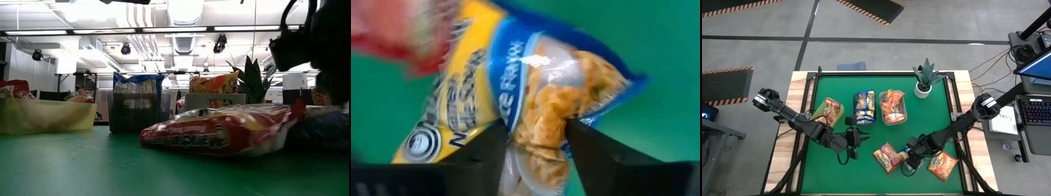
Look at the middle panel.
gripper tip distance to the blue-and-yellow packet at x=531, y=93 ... 26 millimetres.
